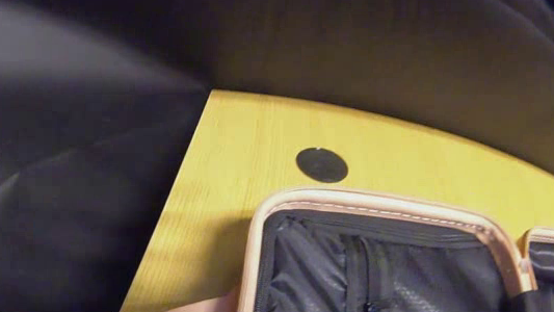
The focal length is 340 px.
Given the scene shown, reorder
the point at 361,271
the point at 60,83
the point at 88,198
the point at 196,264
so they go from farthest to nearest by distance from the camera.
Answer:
the point at 88,198
the point at 60,83
the point at 196,264
the point at 361,271

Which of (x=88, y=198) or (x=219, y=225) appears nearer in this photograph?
(x=219, y=225)

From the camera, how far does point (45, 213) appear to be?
35.0 centimetres

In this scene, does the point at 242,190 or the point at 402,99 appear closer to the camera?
the point at 242,190

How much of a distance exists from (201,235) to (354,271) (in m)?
0.14

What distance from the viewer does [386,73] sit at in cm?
38.2

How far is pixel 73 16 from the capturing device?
278 mm

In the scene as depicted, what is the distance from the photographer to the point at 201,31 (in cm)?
34.1

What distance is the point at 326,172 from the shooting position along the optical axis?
368mm

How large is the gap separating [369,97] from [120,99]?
0.32 metres

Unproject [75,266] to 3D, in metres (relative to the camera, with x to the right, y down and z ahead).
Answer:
(-0.264, 0.165, 0.367)

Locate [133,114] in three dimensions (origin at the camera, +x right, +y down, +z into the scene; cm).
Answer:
(-17.5, -6.4, 39.7)

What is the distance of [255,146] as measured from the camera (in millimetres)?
378

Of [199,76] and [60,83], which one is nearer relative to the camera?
[60,83]

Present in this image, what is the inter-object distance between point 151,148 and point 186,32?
7.49 inches

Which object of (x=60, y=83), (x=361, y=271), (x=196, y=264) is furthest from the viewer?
(x=60, y=83)

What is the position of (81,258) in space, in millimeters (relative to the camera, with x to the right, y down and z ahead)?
(-258, 153, 376)

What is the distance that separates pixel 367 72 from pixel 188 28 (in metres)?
0.21

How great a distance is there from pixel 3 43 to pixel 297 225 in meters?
0.33

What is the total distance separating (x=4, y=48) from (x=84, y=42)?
0.09 metres

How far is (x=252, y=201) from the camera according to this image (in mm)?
312

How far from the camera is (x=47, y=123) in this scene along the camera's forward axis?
1.055 feet

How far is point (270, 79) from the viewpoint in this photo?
42.5 cm
